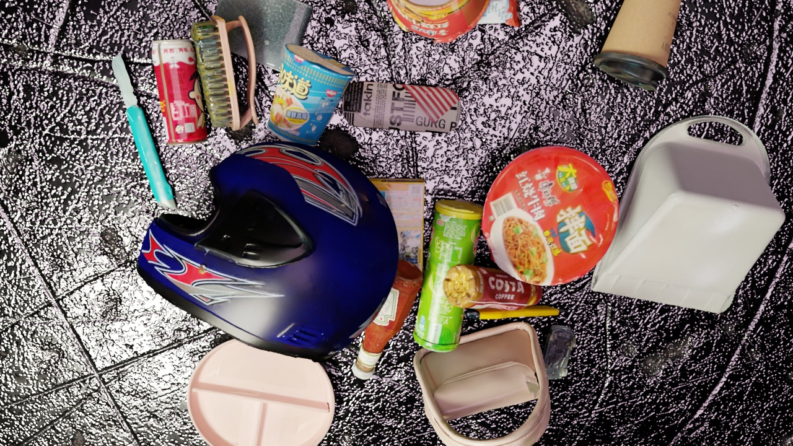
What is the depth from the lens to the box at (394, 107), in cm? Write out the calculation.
Edge pixels: (343, 103), (460, 111)
Physical size across the view: about 16.0 cm
Size in pixels = sqrt((460 - 343)^2 + (111 - 103)^2) = 117 px
Focal length: about 570 px
Depth = focal length * physical size / size in pixels = 570 * 16.0 / 117 = 77.9 cm
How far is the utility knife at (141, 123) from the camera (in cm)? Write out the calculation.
Edge pixels: (113, 59), (168, 208)
Physical size across the view: about 22.1 cm
Size in pixels = sqrt((168 - 113)^2 + (208 - 59)^2) = 159 px
Depth = focal length * physical size / size in pixels = 570 * 22.1 / 159 = 79.2 cm
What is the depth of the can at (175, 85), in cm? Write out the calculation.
Edge pixels: (171, 39), (187, 143)
Physical size across the view: about 14.0 cm
Size in pixels = sqrt((187 - 171)^2 + (143 - 39)^2) = 105 px
Depth = focal length * physical size / size in pixels = 570 * 14.0 / 105 = 76.0 cm
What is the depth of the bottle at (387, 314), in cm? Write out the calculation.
Edge pixels: (414, 264), (359, 378)
Physical size across the view: about 18.6 cm
Size in pixels = sqrt((414 - 359)^2 + (378 - 264)^2) = 127 px
Depth = focal length * physical size / size in pixels = 570 * 18.6 / 127 = 83.5 cm
